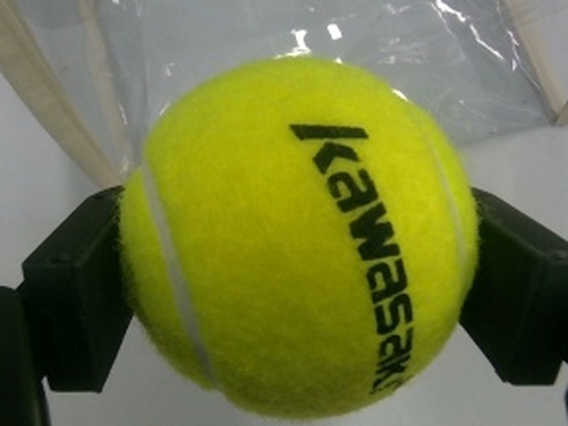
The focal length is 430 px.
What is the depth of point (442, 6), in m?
0.26
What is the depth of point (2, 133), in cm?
25.8
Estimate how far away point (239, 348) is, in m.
0.06
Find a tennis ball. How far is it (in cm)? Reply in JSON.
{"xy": [298, 217], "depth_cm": 6.0}
